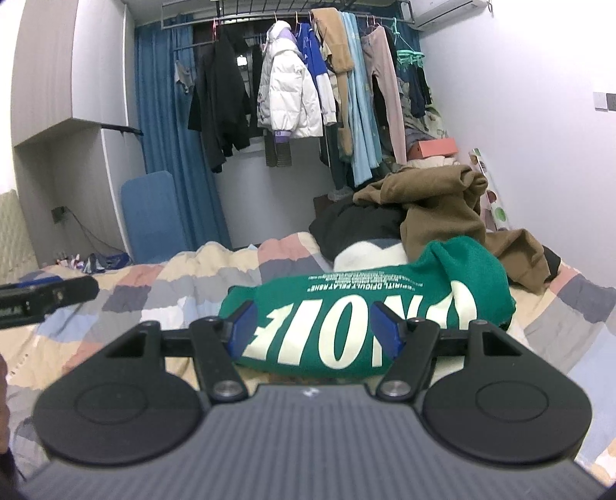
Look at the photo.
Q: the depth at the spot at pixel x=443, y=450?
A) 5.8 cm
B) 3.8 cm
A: B
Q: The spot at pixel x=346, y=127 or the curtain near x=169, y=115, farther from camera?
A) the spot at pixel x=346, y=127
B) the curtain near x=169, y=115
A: B
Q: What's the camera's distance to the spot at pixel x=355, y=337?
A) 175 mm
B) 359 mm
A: B
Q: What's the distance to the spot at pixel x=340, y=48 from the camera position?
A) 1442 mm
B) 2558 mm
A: A
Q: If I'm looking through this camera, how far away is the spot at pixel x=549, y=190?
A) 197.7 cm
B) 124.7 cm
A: B
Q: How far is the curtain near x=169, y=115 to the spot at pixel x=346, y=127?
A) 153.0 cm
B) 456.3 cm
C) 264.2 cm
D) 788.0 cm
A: A
